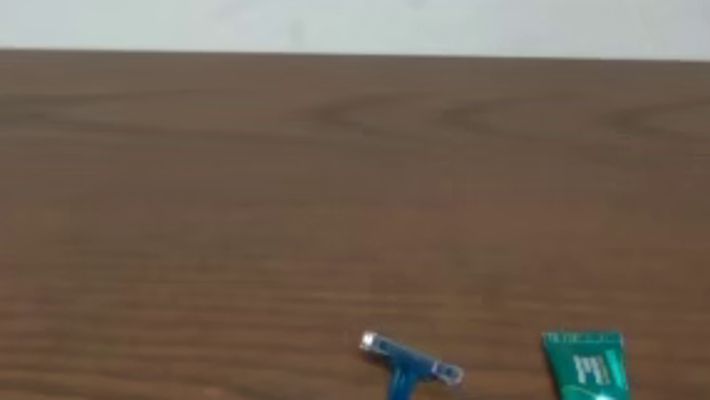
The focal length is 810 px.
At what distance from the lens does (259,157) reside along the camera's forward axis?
1.622 ft

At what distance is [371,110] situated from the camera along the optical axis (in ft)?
1.783

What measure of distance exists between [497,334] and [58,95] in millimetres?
361

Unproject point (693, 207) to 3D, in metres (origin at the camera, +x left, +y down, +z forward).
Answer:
(-0.193, 0.004, 0.441)

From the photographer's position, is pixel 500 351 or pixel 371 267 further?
pixel 371 267

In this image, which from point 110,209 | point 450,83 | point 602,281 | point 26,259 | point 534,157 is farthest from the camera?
point 450,83

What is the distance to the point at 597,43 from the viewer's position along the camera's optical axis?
1.986 ft

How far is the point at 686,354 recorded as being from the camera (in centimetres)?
34.4

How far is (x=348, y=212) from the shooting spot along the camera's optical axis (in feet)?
1.455

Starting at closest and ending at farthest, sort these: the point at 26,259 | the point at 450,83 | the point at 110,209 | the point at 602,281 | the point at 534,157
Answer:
the point at 602,281 < the point at 26,259 < the point at 110,209 < the point at 534,157 < the point at 450,83

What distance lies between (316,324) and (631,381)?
0.458 feet

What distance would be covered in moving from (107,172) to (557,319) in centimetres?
27.1

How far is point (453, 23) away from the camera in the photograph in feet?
1.982

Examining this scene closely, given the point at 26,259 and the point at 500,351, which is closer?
the point at 500,351

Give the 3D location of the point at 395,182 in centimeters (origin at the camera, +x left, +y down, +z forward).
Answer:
(-2.5, -1.0, 46.7)

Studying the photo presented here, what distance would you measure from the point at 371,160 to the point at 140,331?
18.0cm

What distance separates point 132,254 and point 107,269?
0.015 m

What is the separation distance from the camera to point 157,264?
16.10 inches

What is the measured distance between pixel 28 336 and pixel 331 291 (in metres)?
0.132

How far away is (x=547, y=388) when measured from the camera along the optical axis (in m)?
0.331

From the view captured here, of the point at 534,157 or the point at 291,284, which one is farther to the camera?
the point at 534,157

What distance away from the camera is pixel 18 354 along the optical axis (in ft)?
1.174

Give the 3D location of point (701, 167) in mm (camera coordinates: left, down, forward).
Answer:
(-213, -20, 474)
